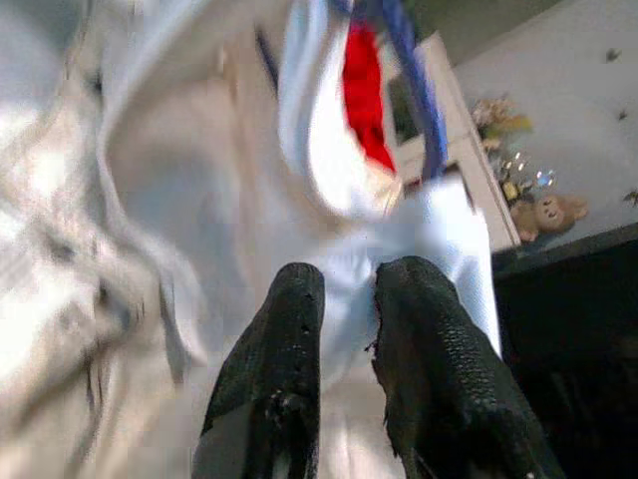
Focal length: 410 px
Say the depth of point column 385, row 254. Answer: Point column 385, row 254 sits 10.3 cm from the camera.
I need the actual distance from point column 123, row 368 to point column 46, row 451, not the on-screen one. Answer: The real-world distance between point column 123, row 368 and point column 46, row 451 is approximately 4.2 cm.
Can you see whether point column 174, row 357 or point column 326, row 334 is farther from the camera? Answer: Depth comparison of point column 174, row 357 and point column 326, row 334: the farther is point column 174, row 357.
